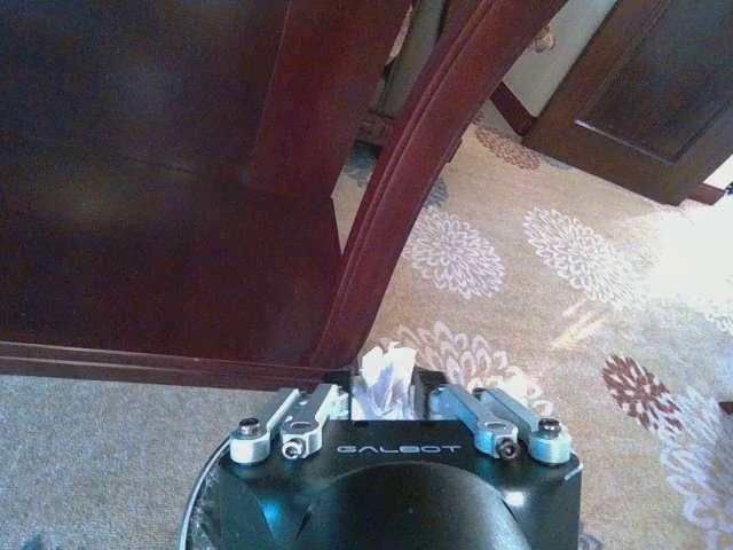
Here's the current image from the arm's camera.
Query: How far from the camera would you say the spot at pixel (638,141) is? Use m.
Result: 1.8 m.
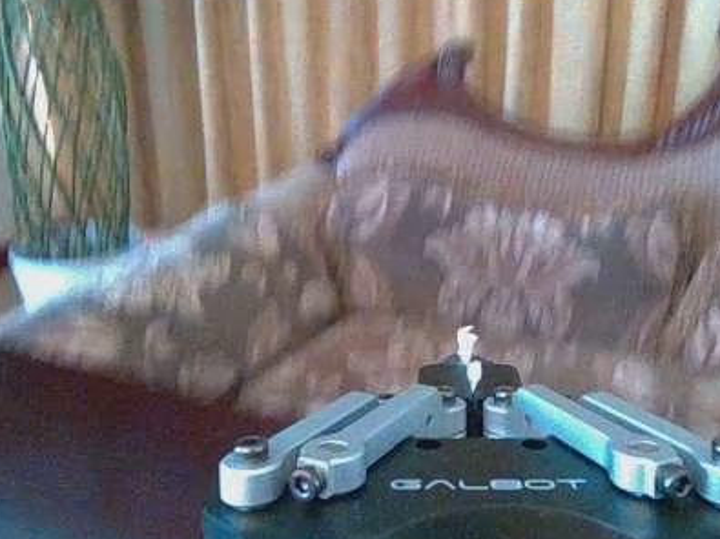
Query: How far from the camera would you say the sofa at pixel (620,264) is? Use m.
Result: 1.3 m.
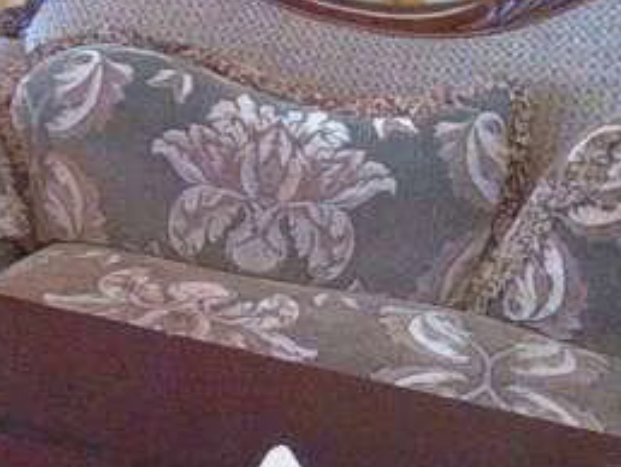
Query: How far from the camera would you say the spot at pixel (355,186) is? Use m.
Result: 1.3 m.
